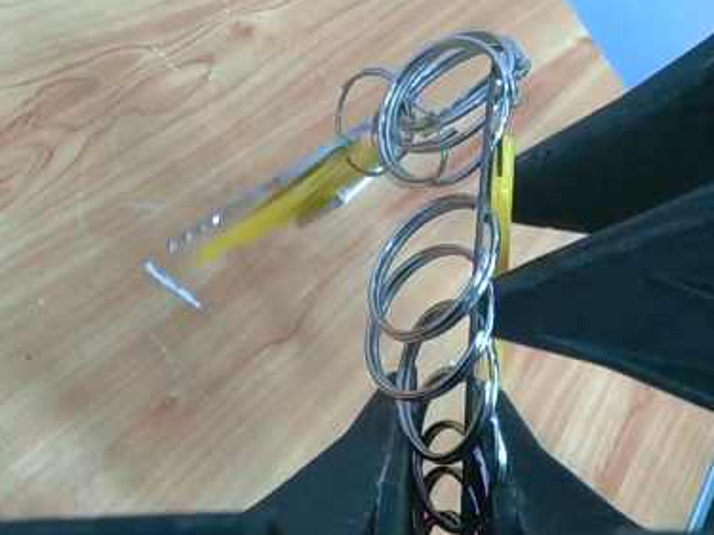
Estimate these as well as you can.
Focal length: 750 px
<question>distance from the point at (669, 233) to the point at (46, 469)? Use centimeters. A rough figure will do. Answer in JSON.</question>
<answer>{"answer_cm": 22}</answer>
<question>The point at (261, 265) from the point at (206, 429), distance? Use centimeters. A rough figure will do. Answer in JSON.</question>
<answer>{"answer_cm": 7}</answer>
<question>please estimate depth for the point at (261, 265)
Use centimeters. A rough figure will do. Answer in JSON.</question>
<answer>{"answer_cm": 33}</answer>
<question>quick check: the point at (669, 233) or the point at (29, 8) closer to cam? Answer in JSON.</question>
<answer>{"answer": "point at (669, 233)"}</answer>
